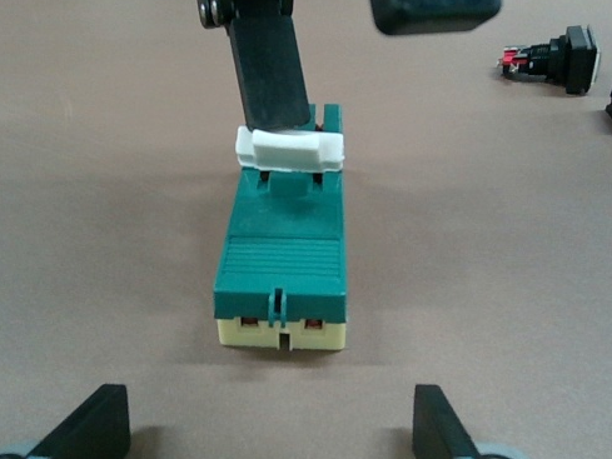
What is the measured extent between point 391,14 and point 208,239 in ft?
0.41

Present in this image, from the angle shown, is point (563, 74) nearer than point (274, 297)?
No

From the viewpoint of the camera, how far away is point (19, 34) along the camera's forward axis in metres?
0.44

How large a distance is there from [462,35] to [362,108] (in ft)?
0.60

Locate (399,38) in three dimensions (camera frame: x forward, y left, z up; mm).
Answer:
(430, -83, 170)

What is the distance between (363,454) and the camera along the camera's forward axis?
5.56 inches

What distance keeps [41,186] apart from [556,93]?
336 mm

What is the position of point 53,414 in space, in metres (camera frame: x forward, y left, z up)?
(0.149, 0.079, -0.058)

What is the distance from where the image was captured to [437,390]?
14.3cm

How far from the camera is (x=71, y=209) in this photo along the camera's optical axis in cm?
23.2

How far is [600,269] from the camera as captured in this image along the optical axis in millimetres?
203

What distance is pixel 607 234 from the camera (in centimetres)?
22.1

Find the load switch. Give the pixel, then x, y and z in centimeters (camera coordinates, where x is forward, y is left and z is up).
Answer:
[279, 255], at (16.5, 0.9, -0.9)

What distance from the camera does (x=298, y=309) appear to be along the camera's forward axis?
15.6cm

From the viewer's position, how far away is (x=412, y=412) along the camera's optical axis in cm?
15.3

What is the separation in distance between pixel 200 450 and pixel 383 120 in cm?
22.7

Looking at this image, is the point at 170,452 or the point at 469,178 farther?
the point at 469,178
